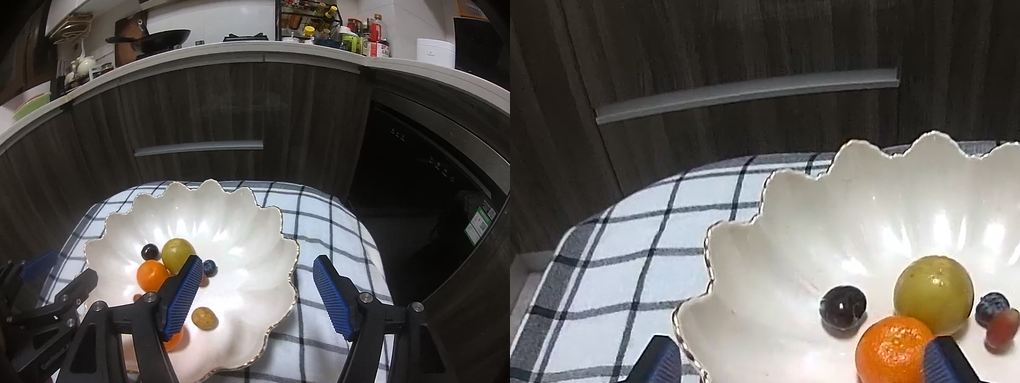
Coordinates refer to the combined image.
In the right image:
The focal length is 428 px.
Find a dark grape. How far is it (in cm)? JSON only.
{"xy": [844, 308], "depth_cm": 24.0}
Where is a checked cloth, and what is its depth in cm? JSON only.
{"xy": [640, 259], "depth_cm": 32.0}
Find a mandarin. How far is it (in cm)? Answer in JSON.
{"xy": [893, 357], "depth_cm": 19.7}
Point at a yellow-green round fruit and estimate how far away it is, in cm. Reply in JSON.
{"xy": [933, 294], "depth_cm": 21.9}
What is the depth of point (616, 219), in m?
0.361
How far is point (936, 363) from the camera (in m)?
0.107
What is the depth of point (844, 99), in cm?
75.6
